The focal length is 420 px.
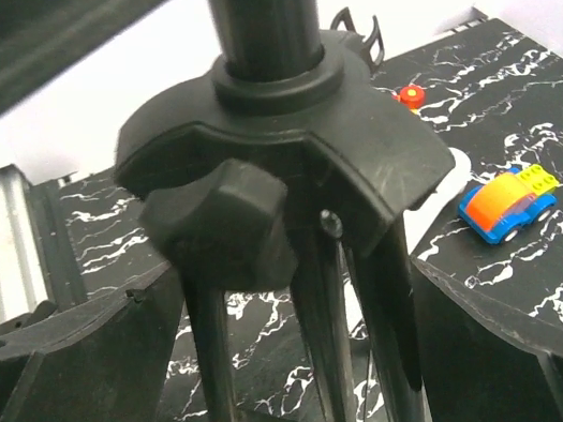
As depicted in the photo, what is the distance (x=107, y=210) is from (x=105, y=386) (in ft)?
1.383

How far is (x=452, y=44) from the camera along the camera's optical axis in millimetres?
635

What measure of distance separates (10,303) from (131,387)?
15.51 inches

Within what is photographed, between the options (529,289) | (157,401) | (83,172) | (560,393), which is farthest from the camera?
(83,172)

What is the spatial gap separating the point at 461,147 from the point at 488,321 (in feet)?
1.528

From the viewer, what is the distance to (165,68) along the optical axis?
52.2 centimetres

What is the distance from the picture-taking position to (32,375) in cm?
6.6

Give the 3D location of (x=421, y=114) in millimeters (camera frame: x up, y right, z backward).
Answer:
(127, 185, -545)

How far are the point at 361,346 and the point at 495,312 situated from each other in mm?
294

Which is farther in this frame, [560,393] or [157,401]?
[157,401]

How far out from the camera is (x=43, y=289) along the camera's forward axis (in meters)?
0.427

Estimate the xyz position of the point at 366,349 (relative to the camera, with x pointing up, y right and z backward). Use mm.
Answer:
(-123, 75, -367)

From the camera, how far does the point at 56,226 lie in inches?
18.60

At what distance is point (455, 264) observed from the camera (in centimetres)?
41.2

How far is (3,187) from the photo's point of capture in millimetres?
516

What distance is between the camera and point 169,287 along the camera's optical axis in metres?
0.134

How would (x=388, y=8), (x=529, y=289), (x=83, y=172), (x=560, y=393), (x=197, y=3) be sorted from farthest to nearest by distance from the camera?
(x=388, y=8), (x=83, y=172), (x=197, y=3), (x=529, y=289), (x=560, y=393)

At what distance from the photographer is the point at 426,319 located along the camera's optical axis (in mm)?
123

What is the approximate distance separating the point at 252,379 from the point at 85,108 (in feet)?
1.219

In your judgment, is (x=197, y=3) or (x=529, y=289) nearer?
(x=529, y=289)

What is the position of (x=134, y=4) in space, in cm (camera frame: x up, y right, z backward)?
(2.6, -1.9, -5.4)

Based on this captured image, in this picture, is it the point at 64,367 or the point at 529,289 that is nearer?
the point at 64,367

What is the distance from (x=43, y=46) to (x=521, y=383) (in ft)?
0.290
